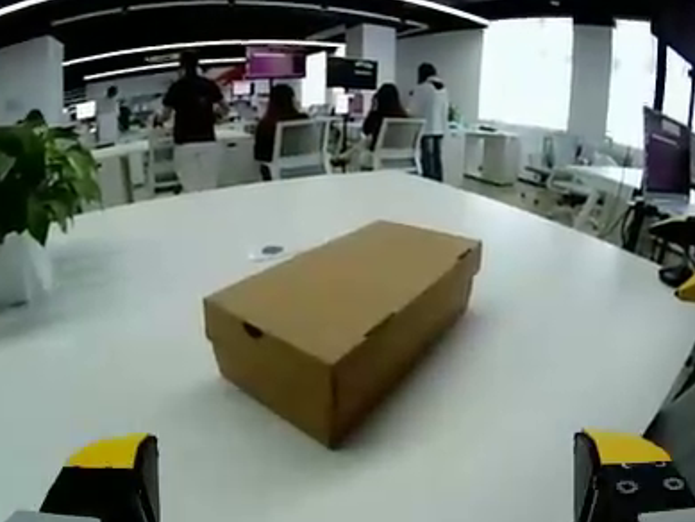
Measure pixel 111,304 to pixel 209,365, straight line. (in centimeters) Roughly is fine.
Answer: Estimated: 24 cm.
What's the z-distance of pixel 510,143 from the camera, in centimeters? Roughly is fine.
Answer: Somewhere near 448 cm.
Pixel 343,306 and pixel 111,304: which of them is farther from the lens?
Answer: Pixel 111,304 is deeper.
